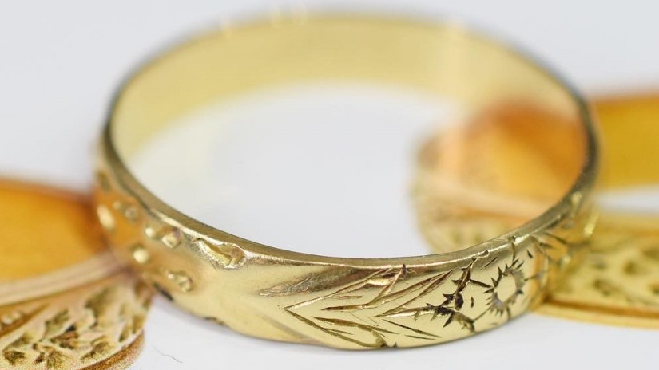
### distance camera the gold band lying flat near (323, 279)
7.0 centimeters

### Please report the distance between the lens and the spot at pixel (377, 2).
9.2 centimeters

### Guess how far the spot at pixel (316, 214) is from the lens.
7.9 centimeters

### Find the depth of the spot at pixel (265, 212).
7.9 centimeters

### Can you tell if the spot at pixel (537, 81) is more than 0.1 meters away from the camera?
nope

